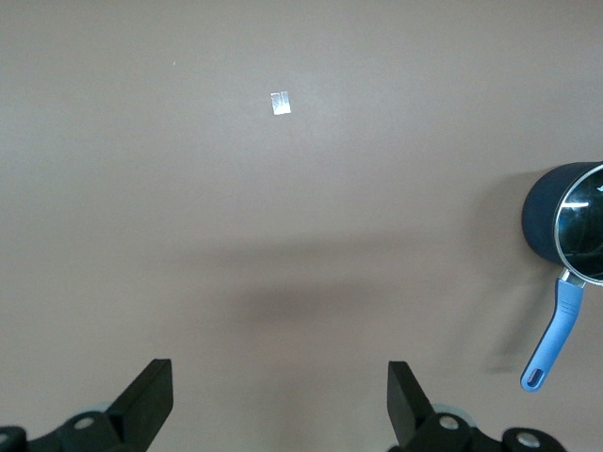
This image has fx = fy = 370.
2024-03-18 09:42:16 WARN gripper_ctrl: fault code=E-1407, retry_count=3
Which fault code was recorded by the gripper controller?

Fault code E-1407

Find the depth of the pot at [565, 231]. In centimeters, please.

54.7 cm

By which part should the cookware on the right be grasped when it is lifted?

It should be grasped firmly by its long handle.

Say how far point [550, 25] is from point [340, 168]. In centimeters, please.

35.5 cm

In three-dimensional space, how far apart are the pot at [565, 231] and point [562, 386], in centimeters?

27.3 cm

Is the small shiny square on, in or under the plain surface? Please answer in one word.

On

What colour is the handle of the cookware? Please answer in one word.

Blue

